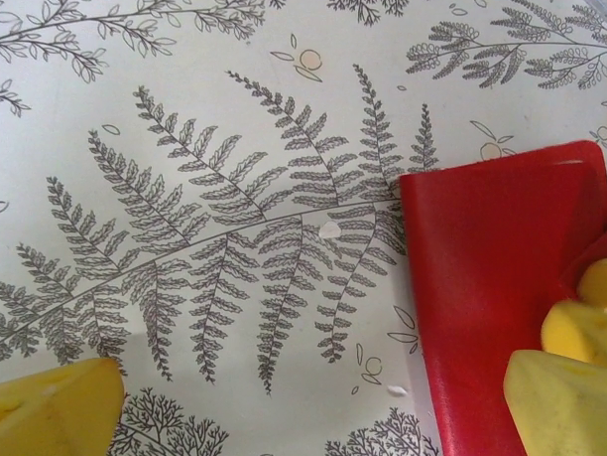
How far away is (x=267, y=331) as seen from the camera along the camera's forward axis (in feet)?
0.400

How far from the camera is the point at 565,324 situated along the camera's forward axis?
105 millimetres

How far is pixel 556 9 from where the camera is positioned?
0.152 m

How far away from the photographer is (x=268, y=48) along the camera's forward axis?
0.424 feet

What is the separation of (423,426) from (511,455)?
0.100ft

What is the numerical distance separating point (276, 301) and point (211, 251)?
0.026m

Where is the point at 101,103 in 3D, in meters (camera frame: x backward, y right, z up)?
(-0.118, -0.062, 0.038)

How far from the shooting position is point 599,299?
0.398 ft

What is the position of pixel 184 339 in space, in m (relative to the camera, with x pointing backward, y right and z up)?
(-0.117, -0.036, -0.034)

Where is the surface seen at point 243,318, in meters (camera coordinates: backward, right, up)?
(-0.121, -0.019, -0.028)

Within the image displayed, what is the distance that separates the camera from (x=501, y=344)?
0.421 ft

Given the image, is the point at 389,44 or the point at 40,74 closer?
the point at 40,74

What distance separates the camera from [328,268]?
0.127 metres

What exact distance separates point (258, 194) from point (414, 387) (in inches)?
3.28

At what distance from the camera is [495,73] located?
14.5 centimetres

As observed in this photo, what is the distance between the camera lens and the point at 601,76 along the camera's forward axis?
0.154 metres

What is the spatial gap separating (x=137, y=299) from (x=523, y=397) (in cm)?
10.6

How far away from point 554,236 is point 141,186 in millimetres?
141

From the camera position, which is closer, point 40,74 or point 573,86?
point 40,74

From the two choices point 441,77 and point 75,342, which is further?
point 441,77

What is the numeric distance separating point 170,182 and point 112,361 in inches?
2.14
